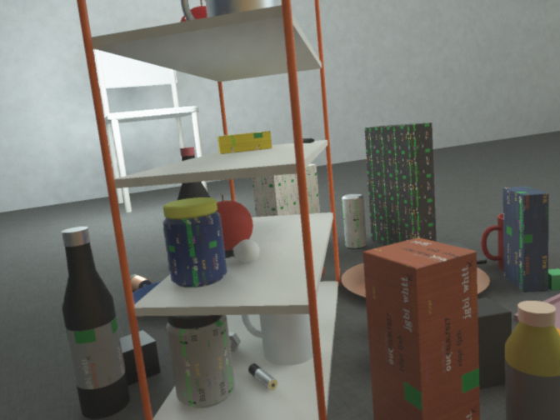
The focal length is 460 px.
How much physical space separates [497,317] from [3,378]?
0.683m

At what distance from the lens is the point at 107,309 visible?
542 millimetres

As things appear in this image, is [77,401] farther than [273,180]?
No

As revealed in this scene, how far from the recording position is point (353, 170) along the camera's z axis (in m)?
2.909

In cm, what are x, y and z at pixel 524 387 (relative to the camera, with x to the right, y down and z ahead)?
(22.5, 16.3, 43.7)

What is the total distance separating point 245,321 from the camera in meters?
0.674

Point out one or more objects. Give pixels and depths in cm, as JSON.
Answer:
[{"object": "bulb", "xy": [244, 251], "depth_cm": 59.9}, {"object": "jar", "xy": [194, 242], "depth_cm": 52.1}, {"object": "block", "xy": [557, 280], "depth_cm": 81.1}]

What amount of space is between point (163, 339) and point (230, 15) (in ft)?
1.757

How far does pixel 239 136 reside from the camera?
2.447 feet

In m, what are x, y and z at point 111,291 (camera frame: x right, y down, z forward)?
(-0.381, 0.184, 1.015)

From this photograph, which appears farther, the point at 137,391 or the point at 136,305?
the point at 137,391

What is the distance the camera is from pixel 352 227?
1159 millimetres

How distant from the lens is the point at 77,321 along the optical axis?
1.717 ft

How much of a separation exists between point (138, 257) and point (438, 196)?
1130mm

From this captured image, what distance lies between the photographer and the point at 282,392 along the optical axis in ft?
1.824

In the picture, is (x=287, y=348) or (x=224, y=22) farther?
(x=287, y=348)

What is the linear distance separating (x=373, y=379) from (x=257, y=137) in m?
0.432

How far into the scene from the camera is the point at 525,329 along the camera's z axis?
438mm
